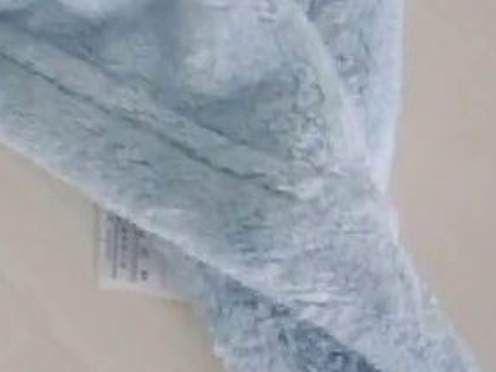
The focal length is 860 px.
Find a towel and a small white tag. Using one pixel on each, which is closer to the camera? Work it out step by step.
Towel: pixel (304, 224), depth ≈ 18.9 cm
Small white tag: pixel (126, 248), depth ≈ 21.0 cm
Depths: 18.9 < 21.0
Answer: towel
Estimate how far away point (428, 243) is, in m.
0.185
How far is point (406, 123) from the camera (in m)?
0.184
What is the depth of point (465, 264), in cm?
18.2
